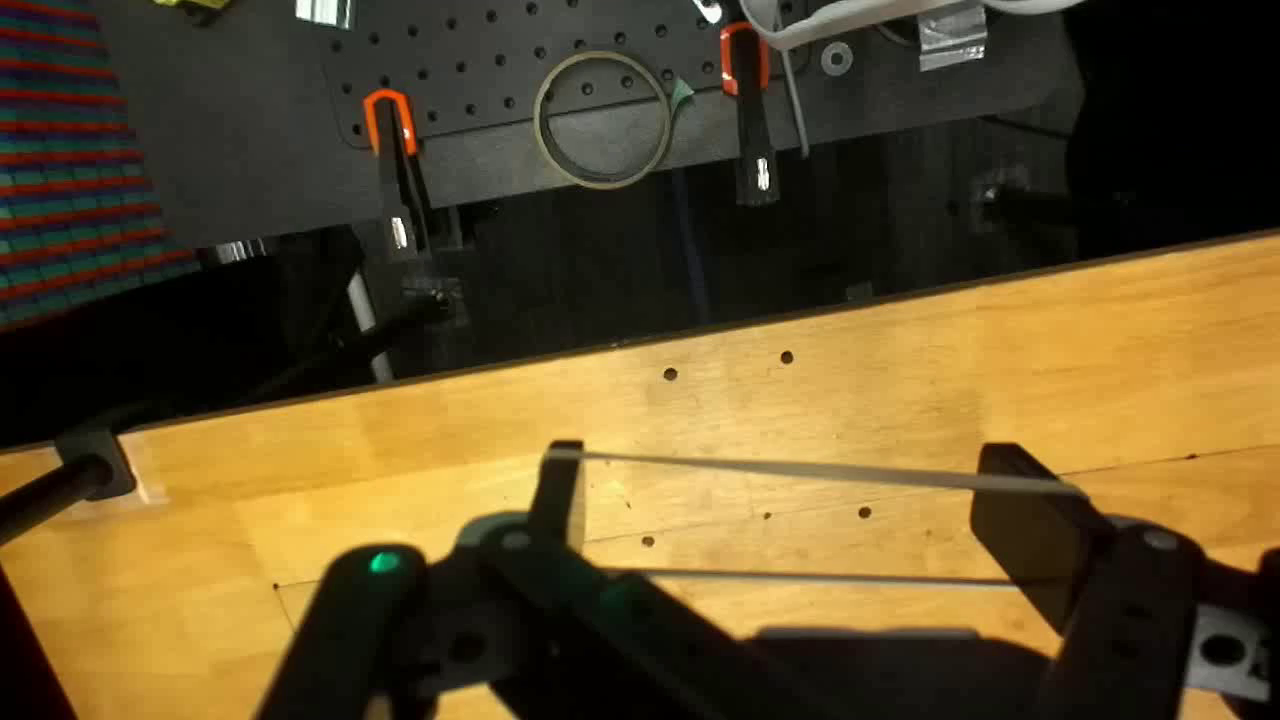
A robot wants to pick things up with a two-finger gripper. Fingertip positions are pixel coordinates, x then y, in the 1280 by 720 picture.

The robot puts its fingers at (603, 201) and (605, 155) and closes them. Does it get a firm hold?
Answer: Yes

